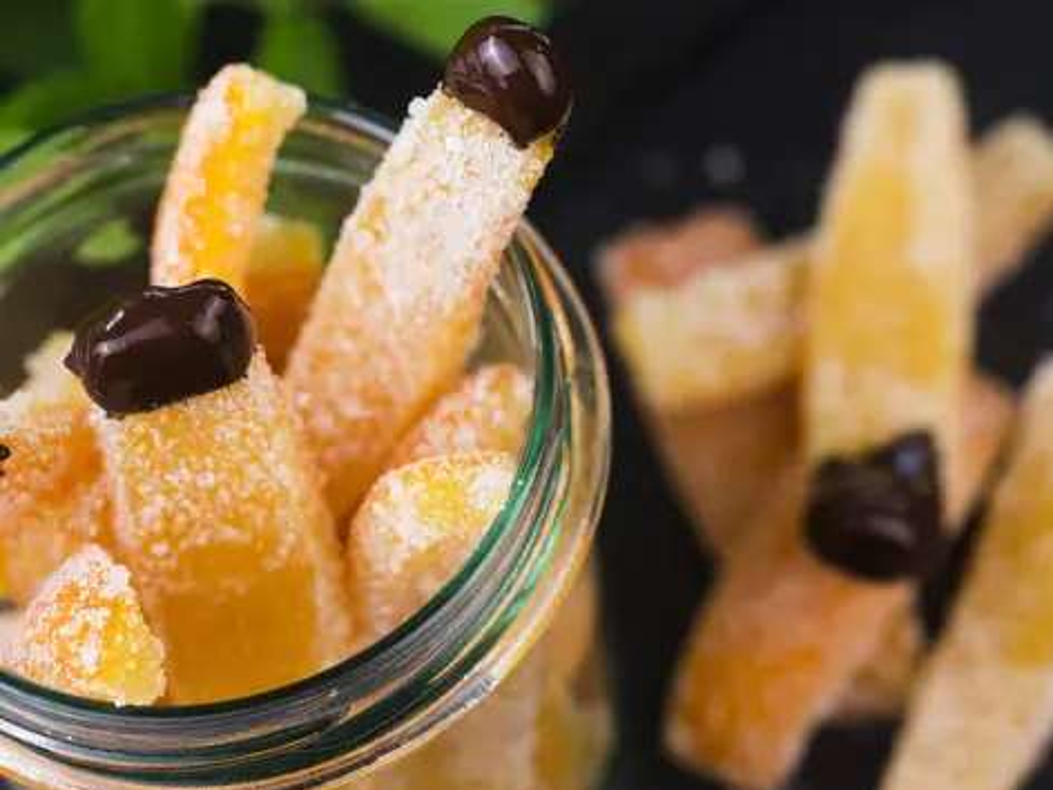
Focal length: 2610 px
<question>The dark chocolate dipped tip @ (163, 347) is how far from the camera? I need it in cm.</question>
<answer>It's about 21.7 cm away.</answer>
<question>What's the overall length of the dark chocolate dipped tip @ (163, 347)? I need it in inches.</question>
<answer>around 0.6 in</answer>
